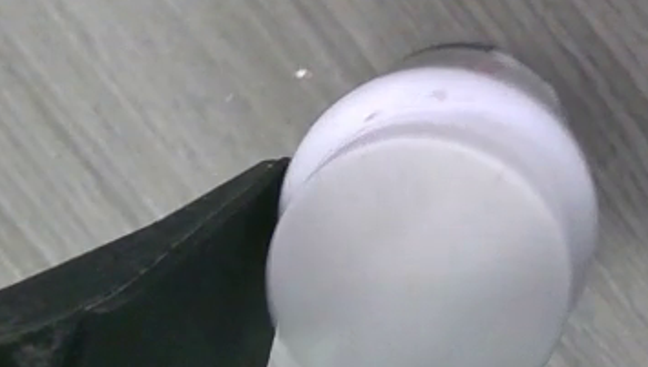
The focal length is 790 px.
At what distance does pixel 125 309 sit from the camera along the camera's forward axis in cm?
9.2

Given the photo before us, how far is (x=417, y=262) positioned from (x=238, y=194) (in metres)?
0.043

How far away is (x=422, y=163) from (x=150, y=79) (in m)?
0.115

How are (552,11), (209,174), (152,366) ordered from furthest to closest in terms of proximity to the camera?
(209,174) → (552,11) → (152,366)

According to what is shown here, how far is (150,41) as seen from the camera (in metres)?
0.194

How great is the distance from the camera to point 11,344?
7.6 centimetres

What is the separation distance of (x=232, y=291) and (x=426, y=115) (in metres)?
0.044

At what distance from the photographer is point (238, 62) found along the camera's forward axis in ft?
0.624

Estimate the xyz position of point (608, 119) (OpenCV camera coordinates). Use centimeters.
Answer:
(6.5, -1.4, 17.3)

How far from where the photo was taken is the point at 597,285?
18.3cm

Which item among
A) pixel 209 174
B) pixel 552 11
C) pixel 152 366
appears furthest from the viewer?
pixel 209 174

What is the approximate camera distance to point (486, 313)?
99mm

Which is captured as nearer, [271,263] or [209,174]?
[271,263]

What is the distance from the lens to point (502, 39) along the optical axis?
174mm

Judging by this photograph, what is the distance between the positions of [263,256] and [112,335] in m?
0.051

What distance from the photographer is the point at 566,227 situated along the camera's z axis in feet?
0.326

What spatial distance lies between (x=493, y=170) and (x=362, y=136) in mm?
18

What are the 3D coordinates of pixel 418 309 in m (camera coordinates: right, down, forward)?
(0.012, 0.016, 0.101)

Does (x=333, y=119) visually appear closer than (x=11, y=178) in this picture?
Yes

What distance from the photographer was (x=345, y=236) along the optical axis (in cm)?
10.1

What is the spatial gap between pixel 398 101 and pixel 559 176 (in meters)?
0.024

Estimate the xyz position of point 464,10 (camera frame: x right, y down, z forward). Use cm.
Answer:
(3.2, -3.9, 17.5)

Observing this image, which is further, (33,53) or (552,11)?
(33,53)
